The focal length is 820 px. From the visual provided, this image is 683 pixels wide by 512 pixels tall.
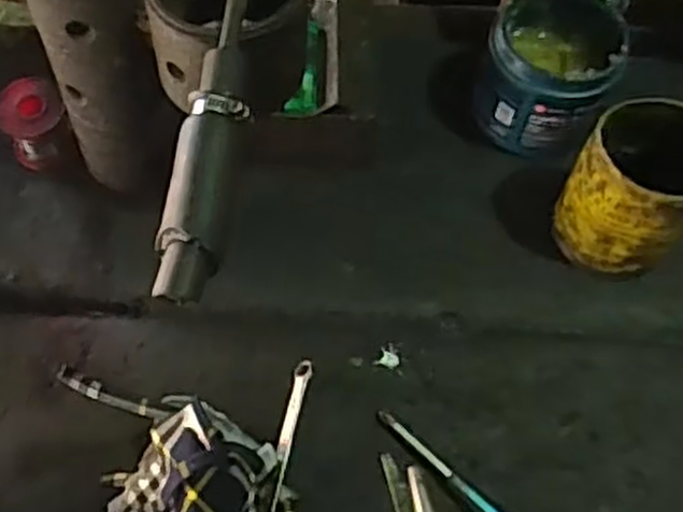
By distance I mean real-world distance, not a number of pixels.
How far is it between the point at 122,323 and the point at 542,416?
0.293 meters

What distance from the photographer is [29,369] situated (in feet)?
1.869

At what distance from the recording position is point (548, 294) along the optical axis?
0.625 m

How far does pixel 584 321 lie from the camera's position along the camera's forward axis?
617 mm

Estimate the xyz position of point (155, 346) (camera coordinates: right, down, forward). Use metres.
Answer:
(-0.133, 0.063, 0.586)

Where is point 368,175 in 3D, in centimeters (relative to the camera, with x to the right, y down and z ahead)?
(2.0, -6.5, 66.0)

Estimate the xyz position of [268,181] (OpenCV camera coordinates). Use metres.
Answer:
(-0.058, -0.059, 0.640)

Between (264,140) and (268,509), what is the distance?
27.2 centimetres

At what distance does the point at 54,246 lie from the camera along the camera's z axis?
24.00 inches

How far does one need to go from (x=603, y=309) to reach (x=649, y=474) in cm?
11.3

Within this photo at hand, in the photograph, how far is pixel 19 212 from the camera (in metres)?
0.620

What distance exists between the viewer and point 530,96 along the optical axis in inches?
23.23

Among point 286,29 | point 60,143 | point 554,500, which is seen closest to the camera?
point 286,29

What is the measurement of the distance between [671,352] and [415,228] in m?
0.188

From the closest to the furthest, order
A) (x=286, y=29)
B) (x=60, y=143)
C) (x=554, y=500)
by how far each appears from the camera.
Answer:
(x=286, y=29) < (x=554, y=500) < (x=60, y=143)

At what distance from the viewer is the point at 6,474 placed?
1.803ft

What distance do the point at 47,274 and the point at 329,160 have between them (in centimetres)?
23.5

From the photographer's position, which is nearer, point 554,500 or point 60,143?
point 554,500

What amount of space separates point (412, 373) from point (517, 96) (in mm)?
207

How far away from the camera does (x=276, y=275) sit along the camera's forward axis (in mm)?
618

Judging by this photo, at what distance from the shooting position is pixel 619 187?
529mm

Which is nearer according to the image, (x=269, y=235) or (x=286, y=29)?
(x=286, y=29)

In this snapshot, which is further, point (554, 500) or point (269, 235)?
point (269, 235)
